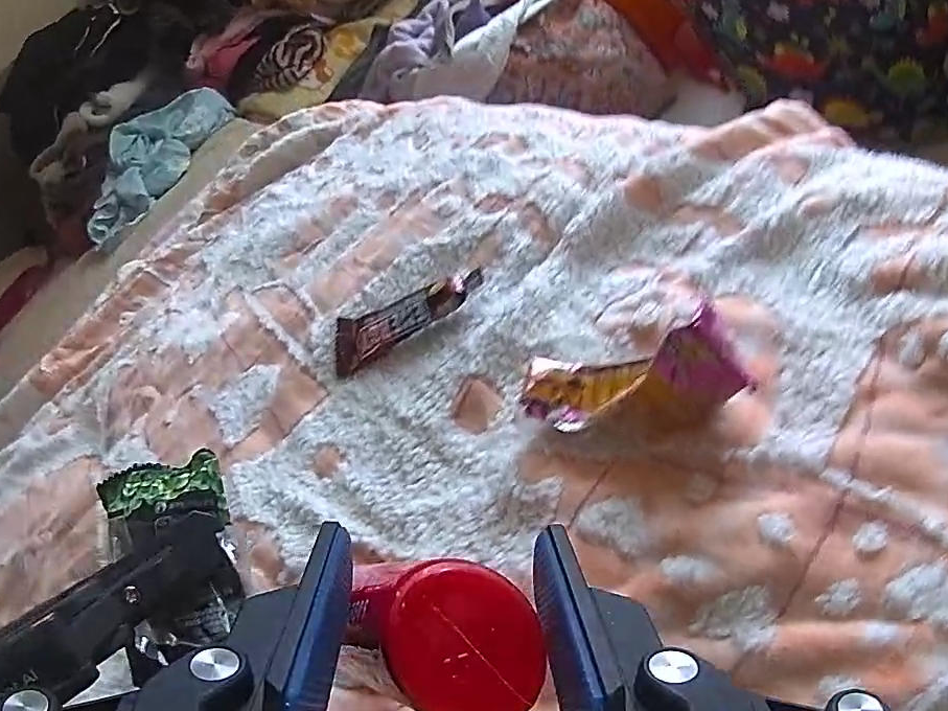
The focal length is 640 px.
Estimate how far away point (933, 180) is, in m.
0.196
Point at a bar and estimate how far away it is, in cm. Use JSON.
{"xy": [407, 322], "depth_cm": 28.9}
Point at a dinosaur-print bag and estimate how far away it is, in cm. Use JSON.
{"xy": [835, 3], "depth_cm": 70.0}
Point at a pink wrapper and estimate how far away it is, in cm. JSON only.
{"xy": [642, 380], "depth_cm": 18.9}
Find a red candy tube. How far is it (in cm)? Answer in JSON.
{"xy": [464, 641], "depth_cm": 10.3}
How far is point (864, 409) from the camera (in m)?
0.162
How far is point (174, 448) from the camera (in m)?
0.348
